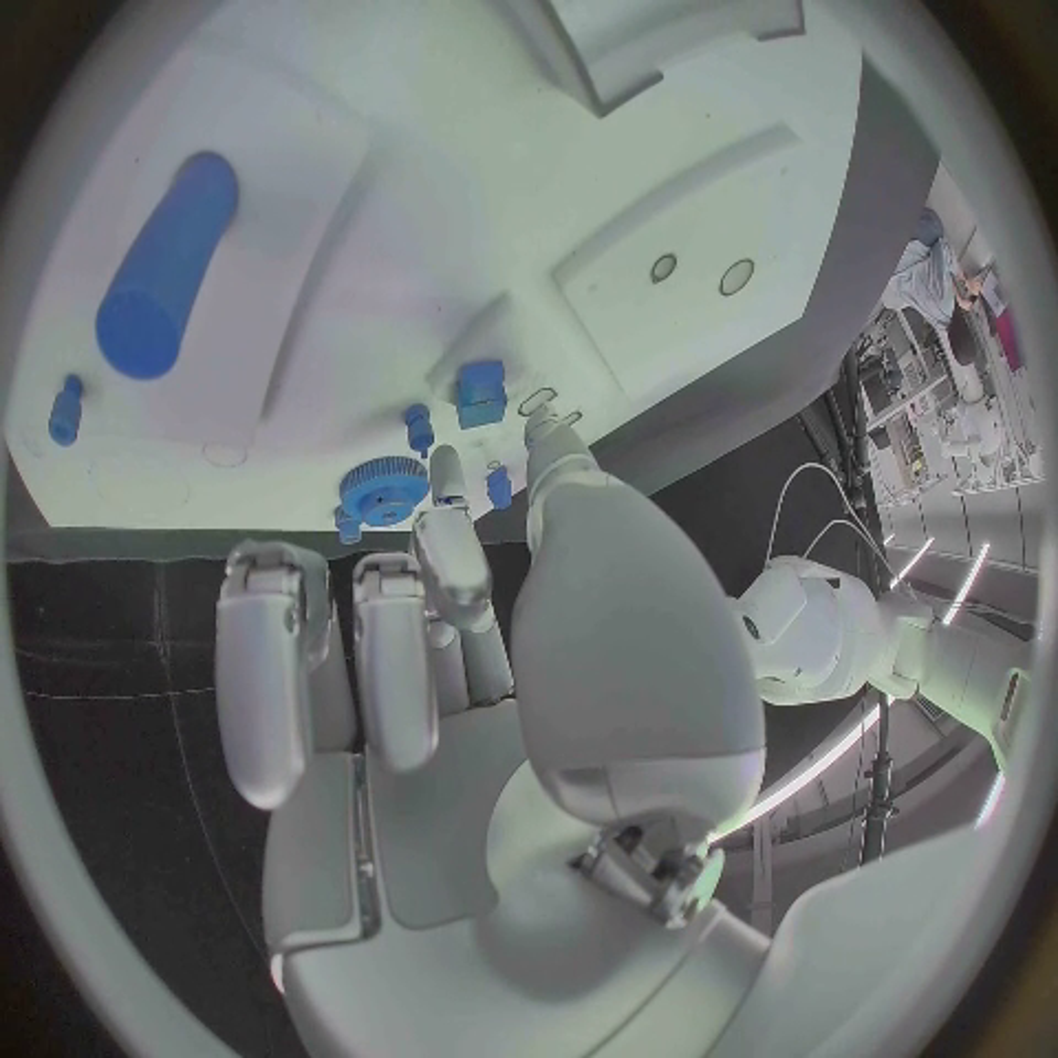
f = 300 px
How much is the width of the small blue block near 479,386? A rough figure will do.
21 mm.
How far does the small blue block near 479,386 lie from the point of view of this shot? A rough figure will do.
121 mm.
